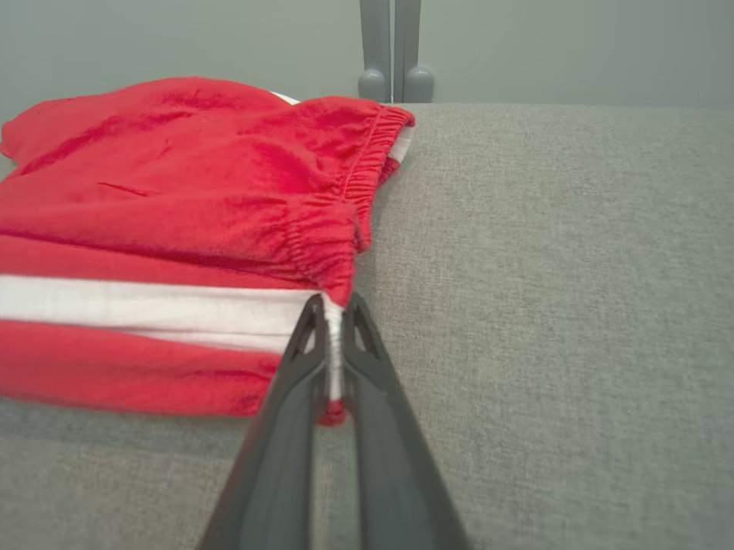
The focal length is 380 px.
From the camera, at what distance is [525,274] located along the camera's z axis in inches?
7.19

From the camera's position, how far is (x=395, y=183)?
8.78 inches

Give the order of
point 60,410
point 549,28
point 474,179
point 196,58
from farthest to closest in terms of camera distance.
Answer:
point 196,58, point 549,28, point 474,179, point 60,410

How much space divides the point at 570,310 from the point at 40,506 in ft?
0.763

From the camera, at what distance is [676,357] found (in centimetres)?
16.0

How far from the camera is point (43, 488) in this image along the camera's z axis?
133 millimetres

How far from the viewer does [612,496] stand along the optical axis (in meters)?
0.134

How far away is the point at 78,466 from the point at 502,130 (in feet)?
0.954

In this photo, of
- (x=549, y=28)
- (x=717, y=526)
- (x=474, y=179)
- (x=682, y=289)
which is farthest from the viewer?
(x=549, y=28)

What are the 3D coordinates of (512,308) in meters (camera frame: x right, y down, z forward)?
(0.063, 0.015, 0.173)

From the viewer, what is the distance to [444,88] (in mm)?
545

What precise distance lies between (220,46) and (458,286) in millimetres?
545

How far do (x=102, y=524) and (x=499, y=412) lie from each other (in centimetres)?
15.5

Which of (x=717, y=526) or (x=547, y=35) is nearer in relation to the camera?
(x=717, y=526)

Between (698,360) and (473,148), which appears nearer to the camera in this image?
(698,360)

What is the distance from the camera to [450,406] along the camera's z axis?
0.150 metres

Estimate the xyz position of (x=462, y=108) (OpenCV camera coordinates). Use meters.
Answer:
(0.066, -0.118, 0.273)

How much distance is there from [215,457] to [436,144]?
0.700ft

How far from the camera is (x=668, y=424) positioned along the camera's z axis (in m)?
0.146

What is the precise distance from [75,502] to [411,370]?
14.3 centimetres

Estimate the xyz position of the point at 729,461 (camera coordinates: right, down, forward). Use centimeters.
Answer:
(12.6, 6.5, 14.0)

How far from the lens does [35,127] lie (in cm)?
24.4
